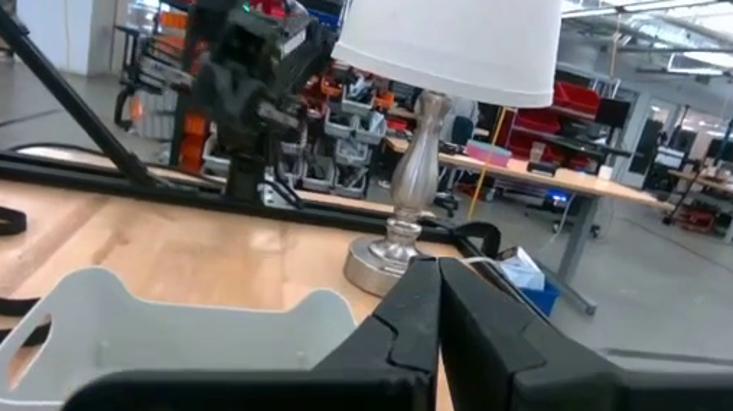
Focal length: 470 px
Q1. In the tool frame, what's the up-or-down component of the offset to the white bin located at x=120, y=332 from the tool axis?
Options: up: 145 millimeters | down: 145 millimeters
A1. down: 145 millimeters

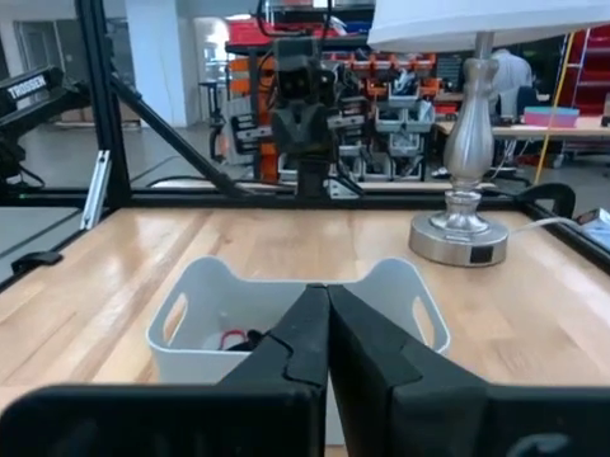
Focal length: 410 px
Q2. In the tool frame, what's the up-or-down component of the offset to the white bin located at x=233, y=304 from the tool axis?
Options: up: 134 millimeters | down: 134 millimeters
A2. down: 134 millimeters

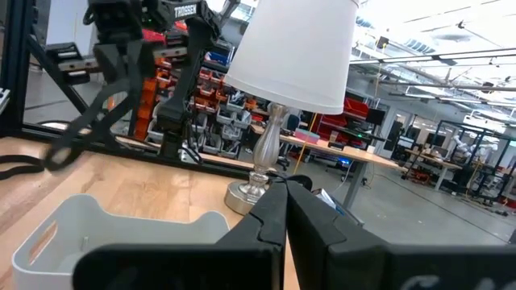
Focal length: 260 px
Q3. In the tool frame, what's the up-or-down component of the offset to the white bin located at x=90, y=229 from the tool axis?
Options: down: 147 millimeters | up: 147 millimeters
A3. down: 147 millimeters

